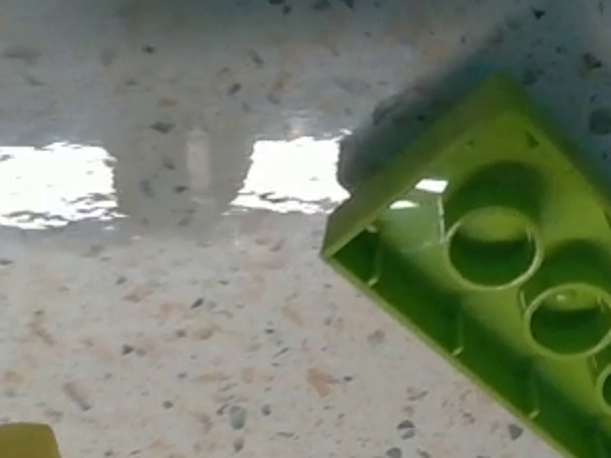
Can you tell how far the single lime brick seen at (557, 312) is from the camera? 4.3 in
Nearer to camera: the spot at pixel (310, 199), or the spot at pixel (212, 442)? The spot at pixel (310, 199)
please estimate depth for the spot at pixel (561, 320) 4.3 in
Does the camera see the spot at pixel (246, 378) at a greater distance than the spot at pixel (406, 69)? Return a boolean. True
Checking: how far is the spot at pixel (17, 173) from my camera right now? 4.6 in
